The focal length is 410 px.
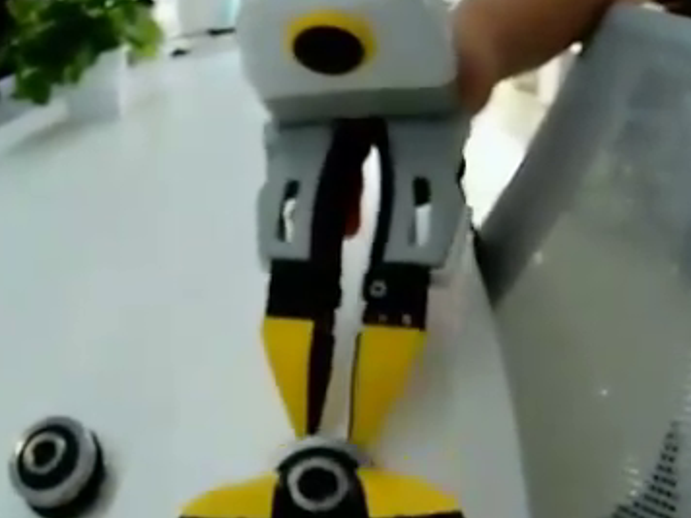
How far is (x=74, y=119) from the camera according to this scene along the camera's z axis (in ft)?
2.212

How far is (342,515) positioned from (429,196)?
4.41 inches

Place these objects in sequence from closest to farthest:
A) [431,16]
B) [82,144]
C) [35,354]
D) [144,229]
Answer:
[431,16]
[35,354]
[144,229]
[82,144]

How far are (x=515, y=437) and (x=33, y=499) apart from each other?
0.190 m

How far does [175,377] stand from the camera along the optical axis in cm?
17.5

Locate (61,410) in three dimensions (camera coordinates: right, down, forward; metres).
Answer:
(-0.134, 0.070, 0.152)

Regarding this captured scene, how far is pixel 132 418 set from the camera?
154 millimetres

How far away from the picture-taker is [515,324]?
24.1 cm

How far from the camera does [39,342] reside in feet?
0.618

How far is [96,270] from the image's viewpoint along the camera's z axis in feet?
0.809

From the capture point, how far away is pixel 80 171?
1.386ft

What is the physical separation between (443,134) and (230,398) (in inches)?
5.45

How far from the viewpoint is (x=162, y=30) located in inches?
26.10

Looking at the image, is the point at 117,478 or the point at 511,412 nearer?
the point at 117,478

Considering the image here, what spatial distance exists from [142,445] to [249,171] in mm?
277

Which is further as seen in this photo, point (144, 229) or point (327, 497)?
point (144, 229)

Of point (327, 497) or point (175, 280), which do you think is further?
point (175, 280)

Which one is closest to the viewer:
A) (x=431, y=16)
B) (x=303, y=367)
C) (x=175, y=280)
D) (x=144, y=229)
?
(x=431, y=16)

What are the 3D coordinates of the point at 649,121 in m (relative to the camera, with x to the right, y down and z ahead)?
(0.164, -0.076, 0.170)

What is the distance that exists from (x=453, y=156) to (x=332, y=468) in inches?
4.54

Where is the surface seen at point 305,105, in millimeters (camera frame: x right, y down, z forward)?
(-14, -58, 148)

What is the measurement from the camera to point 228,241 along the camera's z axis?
271 mm

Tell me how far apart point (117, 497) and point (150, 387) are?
58mm
